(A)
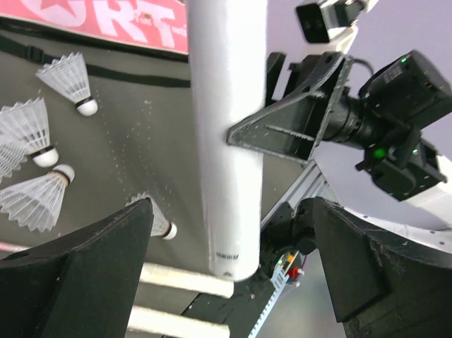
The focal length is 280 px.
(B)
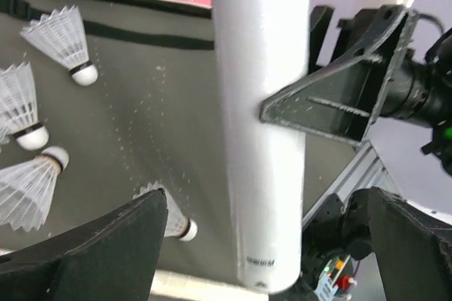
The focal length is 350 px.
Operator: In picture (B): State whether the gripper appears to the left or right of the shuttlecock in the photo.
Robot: right
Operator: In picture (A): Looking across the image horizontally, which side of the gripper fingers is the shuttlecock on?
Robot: left
